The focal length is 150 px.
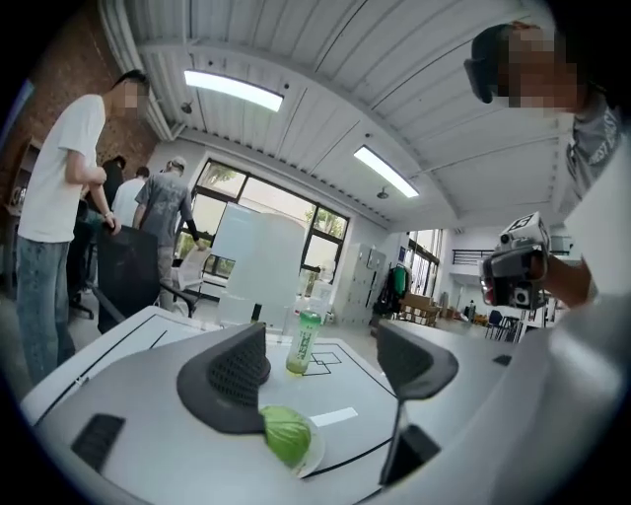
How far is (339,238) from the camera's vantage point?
12.536ft

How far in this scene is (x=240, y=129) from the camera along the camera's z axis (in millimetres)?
1927

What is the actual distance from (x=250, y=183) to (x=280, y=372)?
338.3cm

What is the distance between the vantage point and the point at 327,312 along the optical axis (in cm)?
310.6

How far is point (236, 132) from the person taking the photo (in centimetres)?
199.7

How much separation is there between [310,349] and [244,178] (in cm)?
339.8

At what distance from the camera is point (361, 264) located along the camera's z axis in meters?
3.14

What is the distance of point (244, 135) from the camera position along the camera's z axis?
206.0cm

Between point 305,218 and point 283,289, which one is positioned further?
point 305,218

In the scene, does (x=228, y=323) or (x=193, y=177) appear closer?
(x=228, y=323)

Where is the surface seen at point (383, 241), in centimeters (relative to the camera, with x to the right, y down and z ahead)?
(185.3, -32.7, 408.5)

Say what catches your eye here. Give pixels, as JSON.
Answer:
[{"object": "cabbage", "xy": [285, 434]}, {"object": "dish", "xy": [314, 452]}]

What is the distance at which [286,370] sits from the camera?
13.93 inches

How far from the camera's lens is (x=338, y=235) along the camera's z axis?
12.513ft

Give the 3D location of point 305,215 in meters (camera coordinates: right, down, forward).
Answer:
(-0.316, -0.869, 3.420)

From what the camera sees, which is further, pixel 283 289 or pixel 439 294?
pixel 439 294

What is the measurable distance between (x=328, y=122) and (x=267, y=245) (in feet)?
7.10

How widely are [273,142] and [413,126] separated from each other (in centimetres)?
214.5
